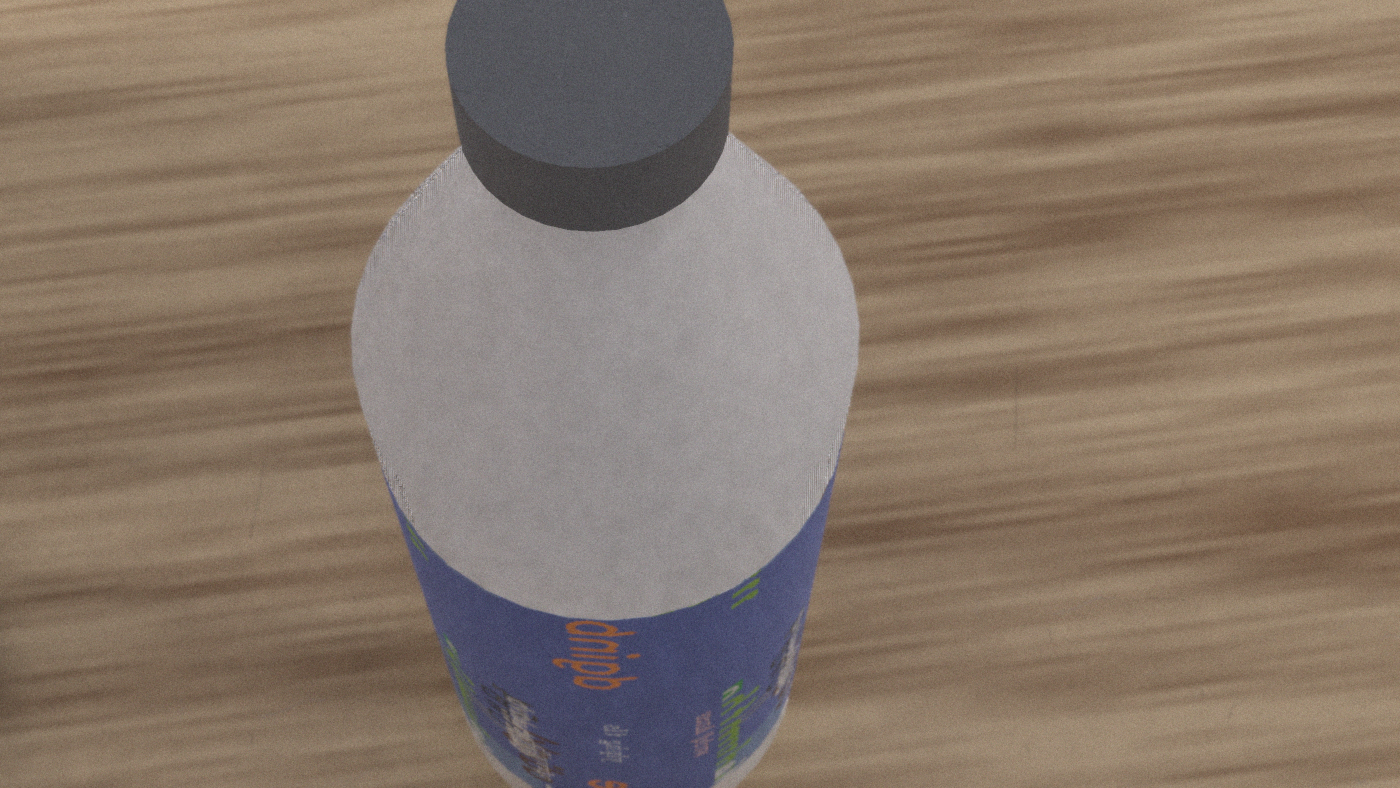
(1) The bottle seen at (608, 396) to the spot at pixel (547, 50), how far?
Solution: 46 mm
(2) So which is further, the spot at pixel (979, 105) or the bottle seen at (608, 396)?
Solution: the spot at pixel (979, 105)
(3) Would the spot at pixel (448, 646) be farther from the viewpoint than the spot at pixel (174, 285)?
Solution: no
(4) What's the distance from my viewpoint to the spot at pixel (464, 649)?
Solution: 314 mm
(5) depth of the spot at pixel (717, 258)
Solution: 229 mm
(6) What's the distance from my viewpoint to the spot at pixel (706, 580)?
Solution: 265 mm
(7) What's the camera's distance to the spot at pixel (547, 50)?
Solution: 205 mm
